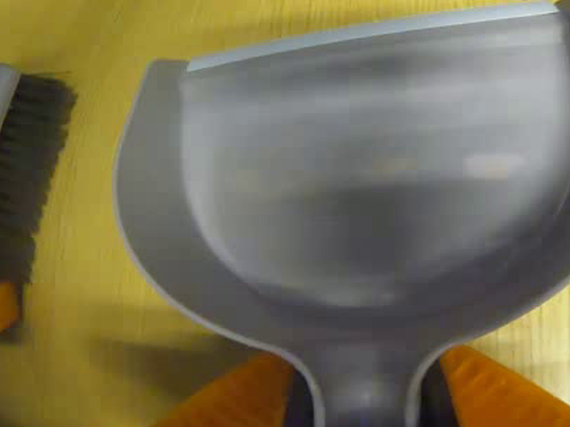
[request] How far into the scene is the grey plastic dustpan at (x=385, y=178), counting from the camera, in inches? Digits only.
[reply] 7
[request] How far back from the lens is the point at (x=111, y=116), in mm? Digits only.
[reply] 245
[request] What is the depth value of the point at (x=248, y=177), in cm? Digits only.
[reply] 18
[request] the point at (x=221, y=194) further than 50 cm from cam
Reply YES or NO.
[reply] NO.
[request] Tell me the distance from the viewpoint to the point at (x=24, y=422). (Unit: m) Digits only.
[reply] 0.21
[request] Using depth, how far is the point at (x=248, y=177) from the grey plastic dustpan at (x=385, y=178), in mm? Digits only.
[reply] 55
